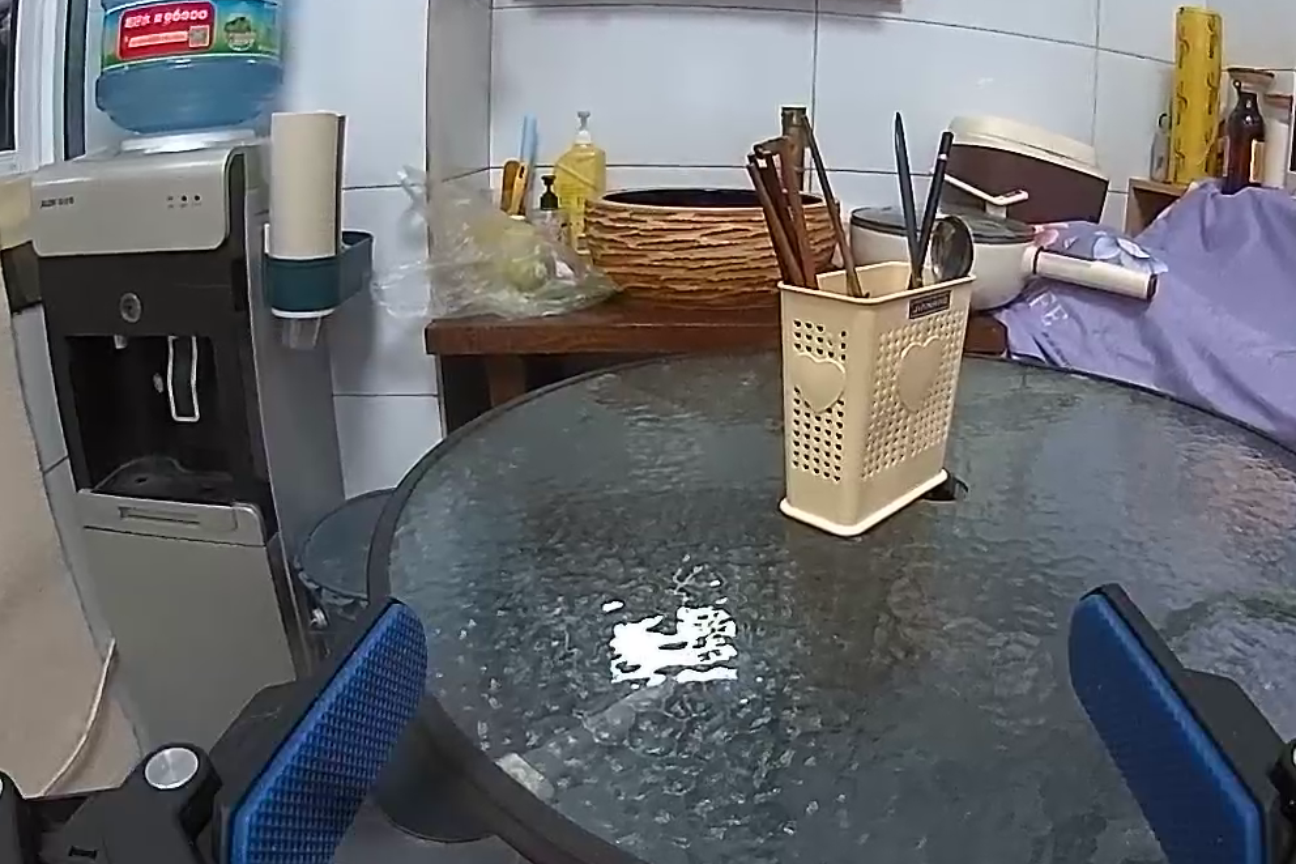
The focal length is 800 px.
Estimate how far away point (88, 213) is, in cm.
67.9
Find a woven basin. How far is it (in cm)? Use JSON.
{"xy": [669, 245], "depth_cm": 106.4}
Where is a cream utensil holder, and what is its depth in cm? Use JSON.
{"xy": [872, 367], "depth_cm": 47.9}
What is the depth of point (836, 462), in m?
0.505
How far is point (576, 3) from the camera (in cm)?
134.1
